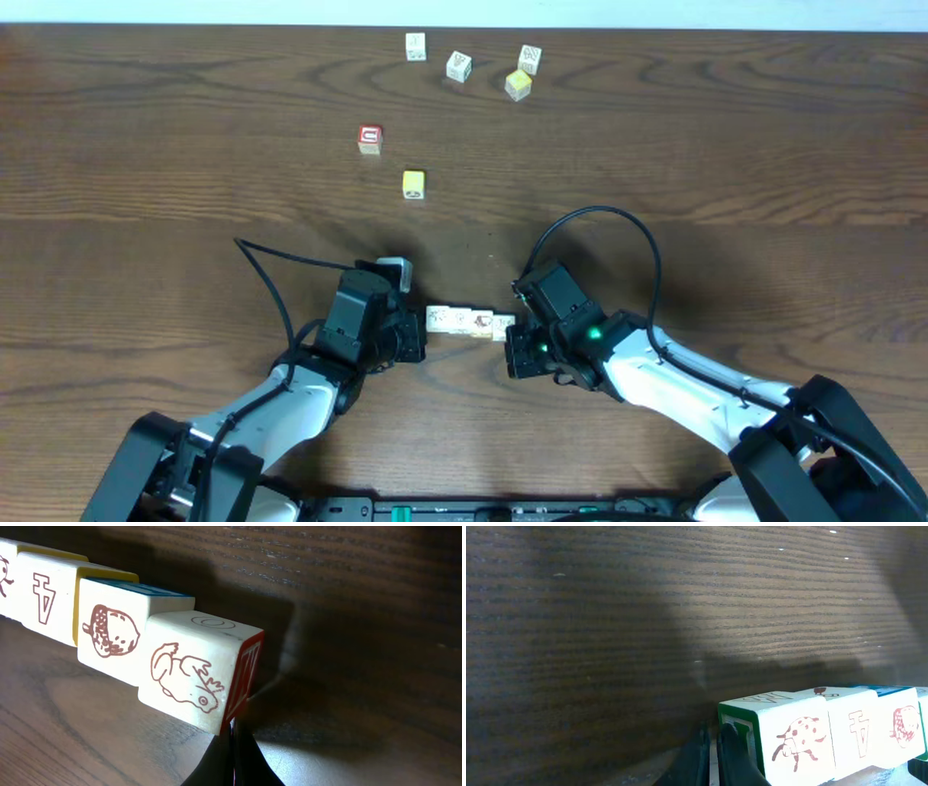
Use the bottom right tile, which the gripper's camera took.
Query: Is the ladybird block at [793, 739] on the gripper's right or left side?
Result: Right.
